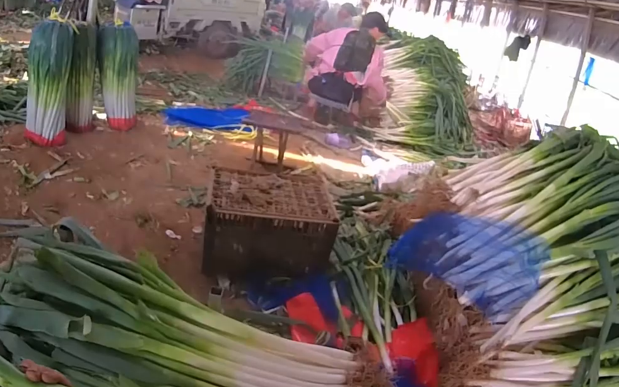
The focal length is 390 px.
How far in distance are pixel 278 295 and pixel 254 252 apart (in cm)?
17.8

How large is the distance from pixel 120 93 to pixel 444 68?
2694 mm

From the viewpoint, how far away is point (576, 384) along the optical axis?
0.776 m

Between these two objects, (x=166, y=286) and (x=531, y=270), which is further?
(x=531, y=270)

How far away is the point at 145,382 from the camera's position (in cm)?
55.1

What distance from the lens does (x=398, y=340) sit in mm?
1235

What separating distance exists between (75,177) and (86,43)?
2.471ft

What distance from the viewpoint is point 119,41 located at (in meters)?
1.873

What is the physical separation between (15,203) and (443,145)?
3.074 metres

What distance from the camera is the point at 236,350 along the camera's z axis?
68.5 cm

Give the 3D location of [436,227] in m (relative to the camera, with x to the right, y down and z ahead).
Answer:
(0.416, 0.115, 1.228)

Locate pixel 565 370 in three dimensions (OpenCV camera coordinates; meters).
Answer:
(0.693, 0.497, 0.811)

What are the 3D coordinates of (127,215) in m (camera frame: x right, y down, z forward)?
(-0.759, 0.103, 1.500)

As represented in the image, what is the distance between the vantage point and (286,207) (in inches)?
54.49

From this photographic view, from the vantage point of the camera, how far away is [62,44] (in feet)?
4.868

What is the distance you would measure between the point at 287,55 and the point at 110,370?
2.800 m

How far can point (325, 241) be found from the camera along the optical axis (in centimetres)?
143.2

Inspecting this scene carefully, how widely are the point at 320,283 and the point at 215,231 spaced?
1.413 feet

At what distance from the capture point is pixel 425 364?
3.448 feet
